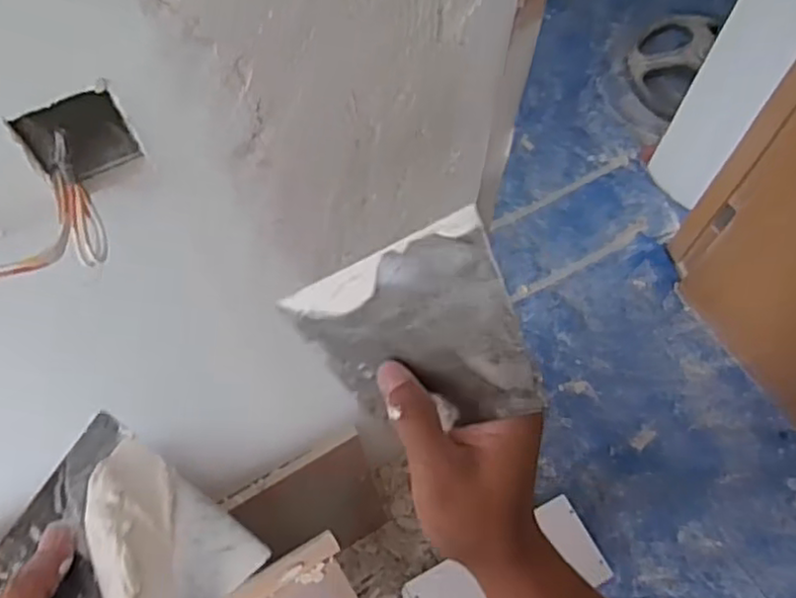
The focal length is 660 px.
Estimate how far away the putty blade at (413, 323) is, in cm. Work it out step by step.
Edges: (284, 314), (478, 216)
Physical span: about 10.7 cm
Span in the image = sqrt((478 - 284)^2 + (314 - 216)^2) = 217 px
Depth = focal length * physical span / span in the image = 660 * 10.7 / 217 = 32.5 cm
